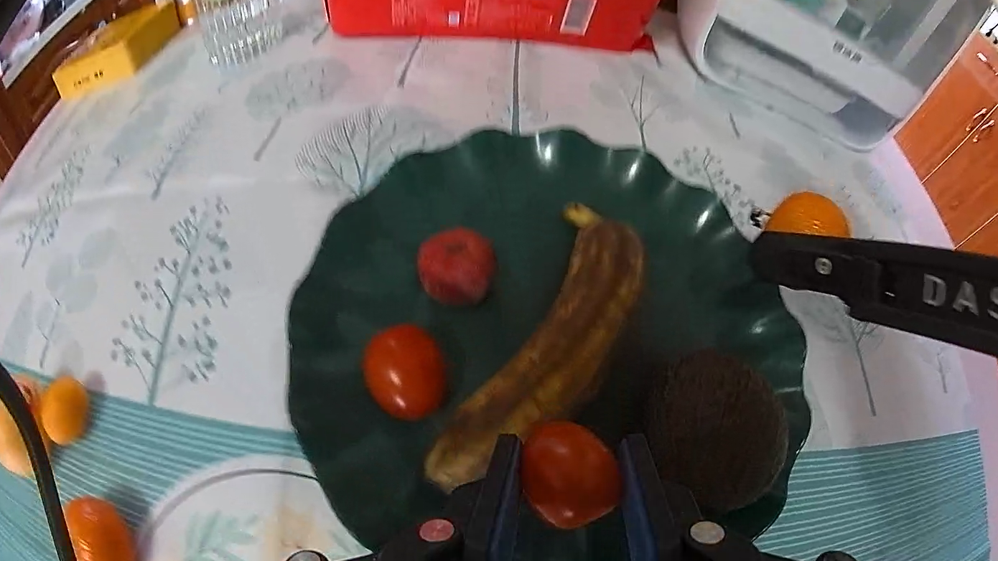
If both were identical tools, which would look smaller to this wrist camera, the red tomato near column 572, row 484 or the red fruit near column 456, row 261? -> the red fruit
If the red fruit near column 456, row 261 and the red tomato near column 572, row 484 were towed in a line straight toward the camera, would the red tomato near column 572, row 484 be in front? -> yes
